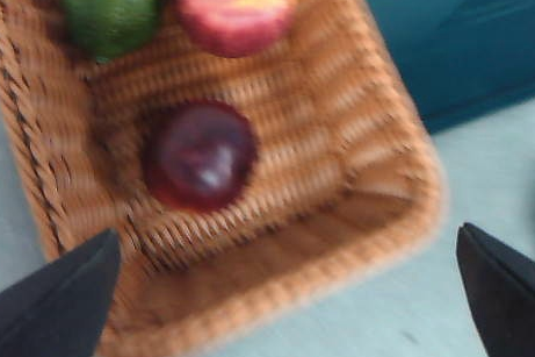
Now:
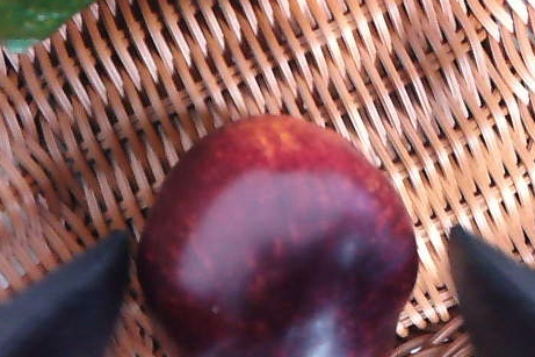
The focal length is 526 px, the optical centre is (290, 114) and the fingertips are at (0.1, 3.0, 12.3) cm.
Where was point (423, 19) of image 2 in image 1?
[283, 82]
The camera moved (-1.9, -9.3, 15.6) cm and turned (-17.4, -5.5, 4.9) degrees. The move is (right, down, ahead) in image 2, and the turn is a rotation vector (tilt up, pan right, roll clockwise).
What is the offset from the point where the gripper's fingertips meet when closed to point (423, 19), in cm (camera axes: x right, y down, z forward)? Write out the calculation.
Same point in image 1: (283, 82)
Lens distortion: small
Corrected for the turn = (283, 82) rotated by (17.4, 5.5, -4.9) degrees = (325, -88)
Parallax in y = -88 - 19 = -107 px
Pixels from centre = -88 - 114 = -202 px
Depth = (focal length * move down - pixels from centre * move ahead) / parallax = (526 * (-9.3) - (-202) * 15.6) / (-107) = (-4891.8 - (-3151.2)) / (-107) = -1740.6 / (-107) = 16.3 cm
Right of the camera = (x - centre x) * depth / focal length = (423 - 290) * 16.3 / 526 = 4.1 cm
Down from the camera = (y - centre y) * depth / focal length = (19 - 114) * 16.3 / 526 = -2.9 cm
From the fingertips = (right, down, depth) - fingertips = (4.1, -2.9, 16.3) - (0.1, 3.0, 12.3) = (4.0, -5.9, 4.0) cm
If I closed now, would that point be between the fingertips? no
